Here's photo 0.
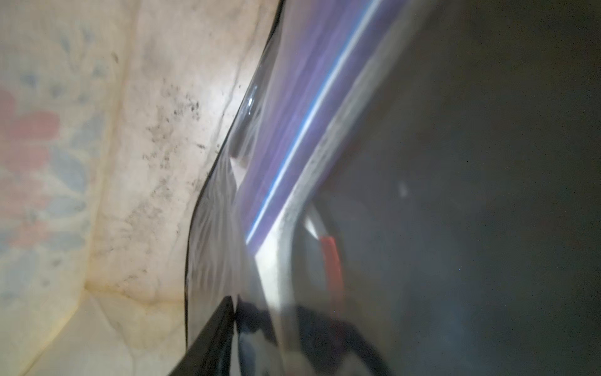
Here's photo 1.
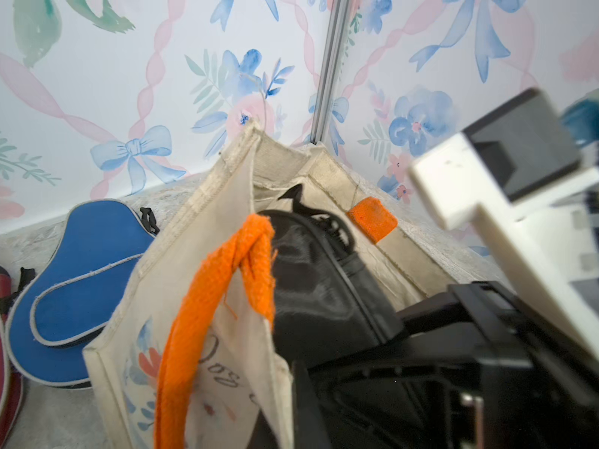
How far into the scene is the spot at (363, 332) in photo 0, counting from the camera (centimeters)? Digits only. 10.1
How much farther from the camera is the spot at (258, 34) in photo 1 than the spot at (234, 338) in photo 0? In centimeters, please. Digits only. 41.8
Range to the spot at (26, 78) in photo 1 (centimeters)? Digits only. 33.7
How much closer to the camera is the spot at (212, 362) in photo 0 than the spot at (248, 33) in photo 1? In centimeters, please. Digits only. 44.6
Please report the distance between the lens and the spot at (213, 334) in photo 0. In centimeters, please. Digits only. 7.1
